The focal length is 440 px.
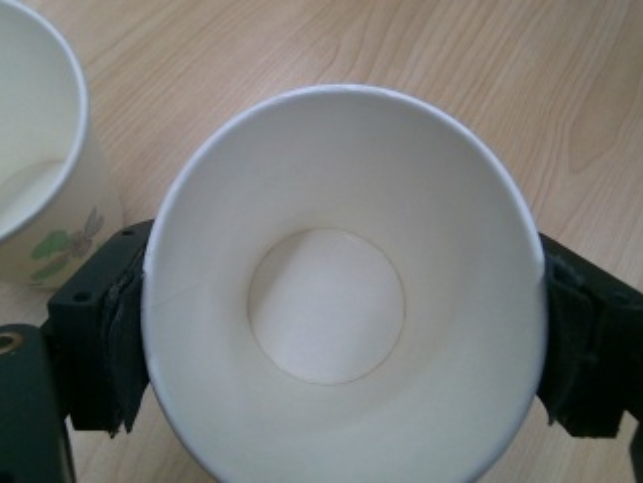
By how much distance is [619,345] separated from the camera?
7.2 centimetres

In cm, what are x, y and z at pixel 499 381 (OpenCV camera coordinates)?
(3.3, 2.6, 8.4)

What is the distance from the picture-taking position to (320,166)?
100 millimetres

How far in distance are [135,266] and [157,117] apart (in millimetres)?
132

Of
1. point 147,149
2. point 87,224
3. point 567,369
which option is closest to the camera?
point 567,369

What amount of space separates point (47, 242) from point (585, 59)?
0.270m

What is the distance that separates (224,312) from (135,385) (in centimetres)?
3.5

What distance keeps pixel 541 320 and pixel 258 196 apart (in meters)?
0.062

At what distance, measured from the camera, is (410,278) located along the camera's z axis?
0.400ft

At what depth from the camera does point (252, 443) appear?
0.267 ft

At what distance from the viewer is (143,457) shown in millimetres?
148

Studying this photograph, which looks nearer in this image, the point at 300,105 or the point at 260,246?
the point at 300,105

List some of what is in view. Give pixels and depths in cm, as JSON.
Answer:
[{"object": "white paper cup", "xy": [346, 292], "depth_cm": 13.2}]

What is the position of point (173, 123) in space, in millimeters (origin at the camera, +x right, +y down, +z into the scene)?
(-66, -52, 188)

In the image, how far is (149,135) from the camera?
0.184 metres

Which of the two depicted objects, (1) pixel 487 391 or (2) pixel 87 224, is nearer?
(1) pixel 487 391

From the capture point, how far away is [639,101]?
24.3 cm

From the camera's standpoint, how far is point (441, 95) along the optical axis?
0.722 feet
